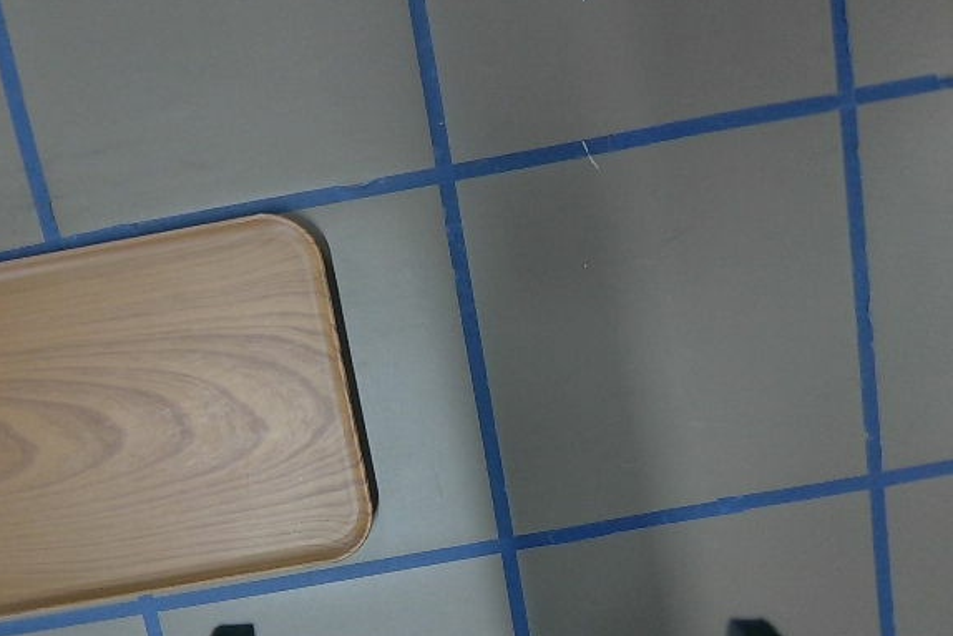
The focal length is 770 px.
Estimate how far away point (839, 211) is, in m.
0.467
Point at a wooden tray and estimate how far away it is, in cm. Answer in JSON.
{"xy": [120, 415], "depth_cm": 48.7}
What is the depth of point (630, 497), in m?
0.499
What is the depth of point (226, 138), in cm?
45.9
